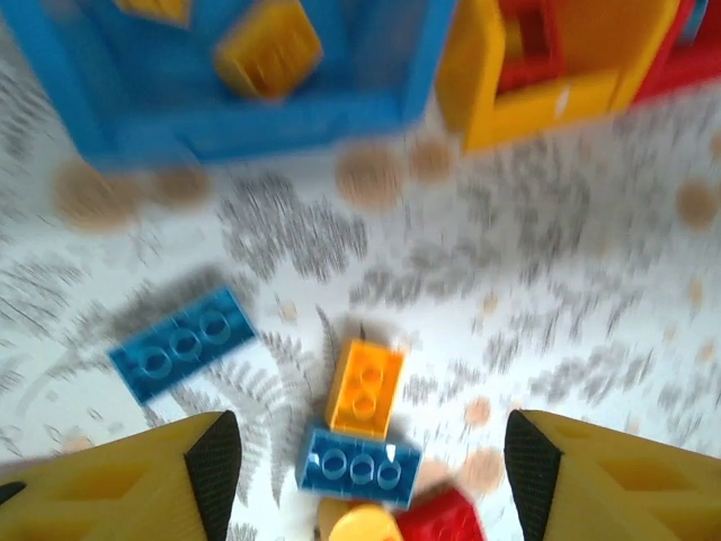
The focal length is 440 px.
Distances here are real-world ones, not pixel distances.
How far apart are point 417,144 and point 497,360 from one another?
0.481ft

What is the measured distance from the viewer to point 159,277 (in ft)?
0.760

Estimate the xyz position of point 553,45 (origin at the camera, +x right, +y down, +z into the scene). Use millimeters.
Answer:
(115, -137, 264)

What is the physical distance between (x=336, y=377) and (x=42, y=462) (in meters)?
0.151

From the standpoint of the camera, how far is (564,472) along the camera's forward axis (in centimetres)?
6.7

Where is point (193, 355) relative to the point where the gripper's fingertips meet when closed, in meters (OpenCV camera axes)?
(-0.086, 0.007, 0.121)

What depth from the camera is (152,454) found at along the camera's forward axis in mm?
71

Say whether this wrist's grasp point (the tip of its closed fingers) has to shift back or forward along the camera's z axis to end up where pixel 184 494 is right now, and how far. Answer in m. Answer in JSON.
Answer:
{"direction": "back", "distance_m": 0.025}

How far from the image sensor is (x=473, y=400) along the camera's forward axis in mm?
279

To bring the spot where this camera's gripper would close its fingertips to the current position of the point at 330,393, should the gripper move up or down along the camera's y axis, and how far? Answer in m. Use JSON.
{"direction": "down", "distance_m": 0.034}

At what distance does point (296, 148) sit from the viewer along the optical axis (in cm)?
22.8

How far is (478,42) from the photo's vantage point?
208 millimetres

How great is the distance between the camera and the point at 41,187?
0.715 ft

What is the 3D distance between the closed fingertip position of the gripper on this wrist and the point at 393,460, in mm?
166

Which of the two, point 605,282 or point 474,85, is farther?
point 605,282

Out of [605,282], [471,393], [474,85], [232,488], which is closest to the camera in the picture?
[232,488]

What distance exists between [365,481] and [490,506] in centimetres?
10.0

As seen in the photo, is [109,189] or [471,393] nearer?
[109,189]

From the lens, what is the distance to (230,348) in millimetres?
218

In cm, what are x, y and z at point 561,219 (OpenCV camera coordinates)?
(13.5, -3.6, 30.0)

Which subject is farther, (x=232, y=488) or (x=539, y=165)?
(x=539, y=165)

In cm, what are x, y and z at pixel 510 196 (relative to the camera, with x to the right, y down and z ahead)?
(9.7, -4.9, 29.0)

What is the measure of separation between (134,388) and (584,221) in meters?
0.295

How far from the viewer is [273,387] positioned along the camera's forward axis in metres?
0.246

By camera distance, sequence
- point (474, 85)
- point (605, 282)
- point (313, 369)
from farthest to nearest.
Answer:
point (605, 282), point (313, 369), point (474, 85)

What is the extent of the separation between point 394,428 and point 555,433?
20.0 centimetres

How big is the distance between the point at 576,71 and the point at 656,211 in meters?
0.121
